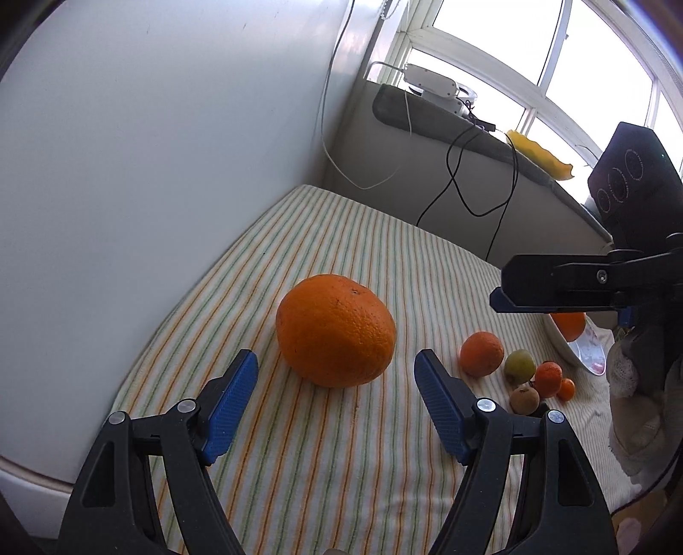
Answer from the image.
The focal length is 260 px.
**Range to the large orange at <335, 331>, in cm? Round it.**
13

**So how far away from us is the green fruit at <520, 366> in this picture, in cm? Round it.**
19

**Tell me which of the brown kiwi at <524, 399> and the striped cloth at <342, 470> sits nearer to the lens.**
striped cloth

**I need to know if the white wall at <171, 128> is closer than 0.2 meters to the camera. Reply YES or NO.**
YES

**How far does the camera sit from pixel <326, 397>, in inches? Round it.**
6

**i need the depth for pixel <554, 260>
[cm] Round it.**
7

